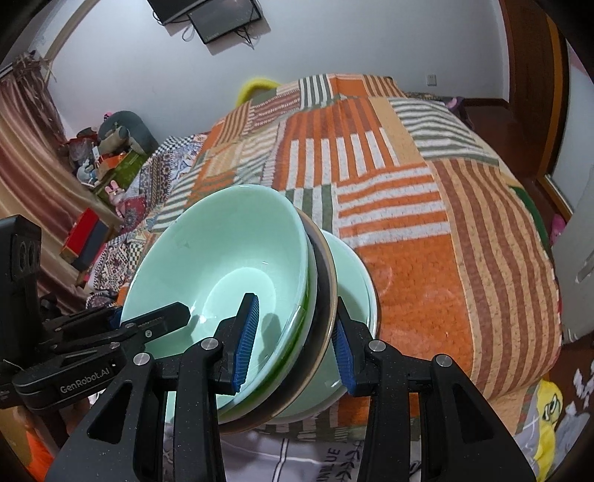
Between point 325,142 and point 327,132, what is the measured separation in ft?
0.084

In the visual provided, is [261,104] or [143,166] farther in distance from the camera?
[143,166]

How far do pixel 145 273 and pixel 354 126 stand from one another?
14.17 inches

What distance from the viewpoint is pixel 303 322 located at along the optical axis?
0.293 feet

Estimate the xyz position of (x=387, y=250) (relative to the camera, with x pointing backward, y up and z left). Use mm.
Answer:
(-204, -4, -92)

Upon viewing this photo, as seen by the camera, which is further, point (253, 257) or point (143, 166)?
point (143, 166)

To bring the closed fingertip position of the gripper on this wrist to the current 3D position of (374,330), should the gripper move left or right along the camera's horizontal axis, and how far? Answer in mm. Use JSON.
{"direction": "right", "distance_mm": 60}

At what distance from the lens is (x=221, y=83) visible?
1.230 meters

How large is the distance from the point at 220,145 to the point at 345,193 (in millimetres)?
575

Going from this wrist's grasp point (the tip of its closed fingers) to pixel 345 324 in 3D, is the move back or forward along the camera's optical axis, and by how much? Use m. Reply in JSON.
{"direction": "back", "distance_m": 0.039}

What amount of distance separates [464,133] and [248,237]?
369mm

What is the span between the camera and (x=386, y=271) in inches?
7.73

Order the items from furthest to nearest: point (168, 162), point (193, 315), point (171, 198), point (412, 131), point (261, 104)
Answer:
1. point (168, 162)
2. point (261, 104)
3. point (171, 198)
4. point (412, 131)
5. point (193, 315)

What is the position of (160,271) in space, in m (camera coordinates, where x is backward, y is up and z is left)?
(-0.159, -0.020, 0.102)

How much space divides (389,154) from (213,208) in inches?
9.08

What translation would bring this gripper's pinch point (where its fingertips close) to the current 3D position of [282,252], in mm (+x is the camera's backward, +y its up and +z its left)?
(-13, 33, 6)

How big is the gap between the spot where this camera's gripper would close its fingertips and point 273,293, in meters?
0.019

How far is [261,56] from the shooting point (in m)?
1.096

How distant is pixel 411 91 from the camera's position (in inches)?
48.50

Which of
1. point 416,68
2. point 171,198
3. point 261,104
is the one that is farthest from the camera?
point 416,68

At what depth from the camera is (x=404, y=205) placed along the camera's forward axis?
8.47 inches

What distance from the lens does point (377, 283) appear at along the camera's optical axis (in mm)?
194

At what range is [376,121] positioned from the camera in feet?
1.049

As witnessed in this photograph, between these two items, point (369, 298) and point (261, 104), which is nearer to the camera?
point (369, 298)

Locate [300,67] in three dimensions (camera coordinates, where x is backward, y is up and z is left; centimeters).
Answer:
(-116.8, 117.8, -6.3)

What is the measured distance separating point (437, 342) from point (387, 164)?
0.206 metres

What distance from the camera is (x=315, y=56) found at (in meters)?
1.098
